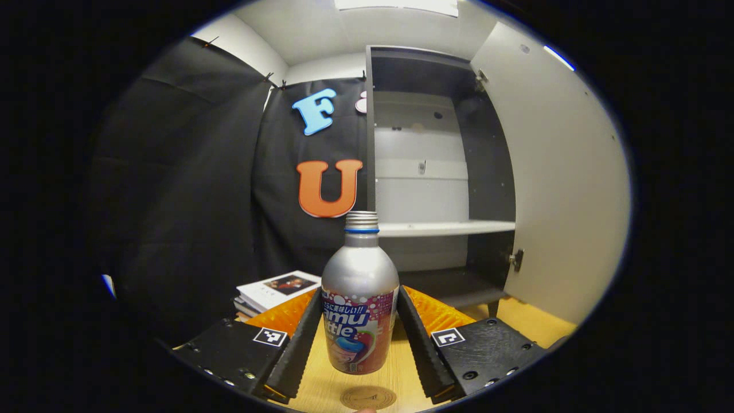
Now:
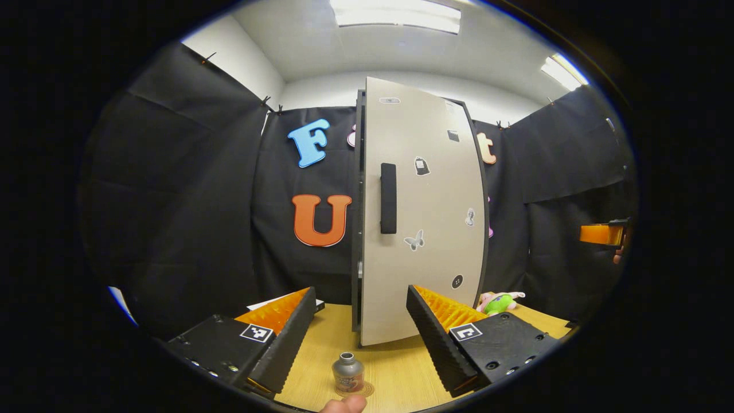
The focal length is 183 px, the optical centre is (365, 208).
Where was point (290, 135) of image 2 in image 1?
[294, 106]
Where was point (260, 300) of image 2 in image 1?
[260, 279]
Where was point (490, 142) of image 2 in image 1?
hidden
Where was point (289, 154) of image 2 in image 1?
[293, 123]
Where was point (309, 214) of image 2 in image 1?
[316, 181]
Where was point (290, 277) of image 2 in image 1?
[293, 252]
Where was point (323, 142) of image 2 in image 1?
[330, 109]
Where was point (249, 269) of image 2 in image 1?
[249, 247]
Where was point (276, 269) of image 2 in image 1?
[279, 245]
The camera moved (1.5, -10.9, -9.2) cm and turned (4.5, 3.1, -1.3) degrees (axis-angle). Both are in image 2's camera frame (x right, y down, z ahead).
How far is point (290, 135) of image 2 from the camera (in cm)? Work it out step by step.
Same point in image 1: (294, 106)
Lens distortion: too large to triangulate
Depth ≈ 95.6 cm
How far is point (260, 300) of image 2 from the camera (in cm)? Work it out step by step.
Same point in image 1: (260, 279)
Lens distortion: too large to triangulate
Depth ≈ 76.8 cm
